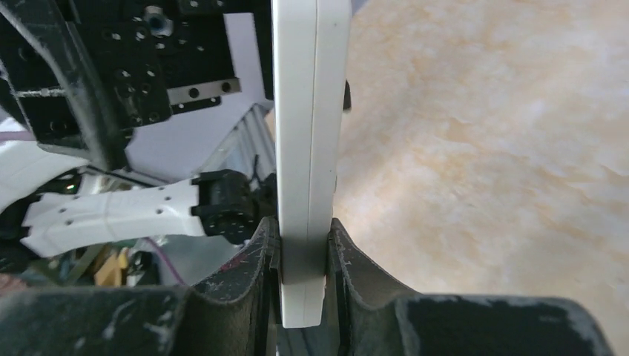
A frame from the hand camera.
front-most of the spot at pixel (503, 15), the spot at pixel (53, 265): spot at pixel (503, 15)
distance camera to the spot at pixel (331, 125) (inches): 3.7
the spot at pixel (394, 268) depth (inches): 14.6
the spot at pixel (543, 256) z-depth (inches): 11.0
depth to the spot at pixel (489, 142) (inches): 13.5
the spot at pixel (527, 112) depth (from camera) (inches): 12.9
